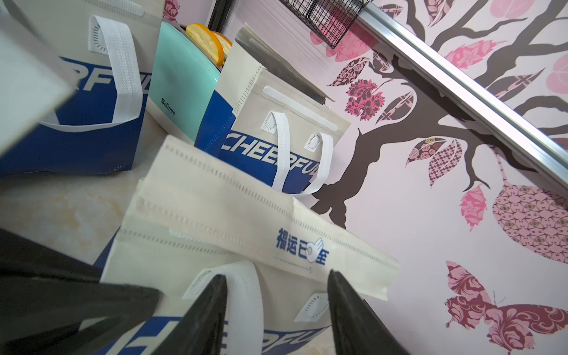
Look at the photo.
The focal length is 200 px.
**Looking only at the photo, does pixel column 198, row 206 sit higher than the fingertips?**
Yes.

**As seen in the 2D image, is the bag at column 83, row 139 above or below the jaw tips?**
Above.

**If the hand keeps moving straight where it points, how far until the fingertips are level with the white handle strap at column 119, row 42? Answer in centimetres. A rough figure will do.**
17 cm.

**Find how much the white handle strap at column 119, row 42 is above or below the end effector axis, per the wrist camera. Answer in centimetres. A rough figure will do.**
Up by 11 cm.

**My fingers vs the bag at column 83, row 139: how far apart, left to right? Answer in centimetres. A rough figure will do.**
Left by 26 cm.

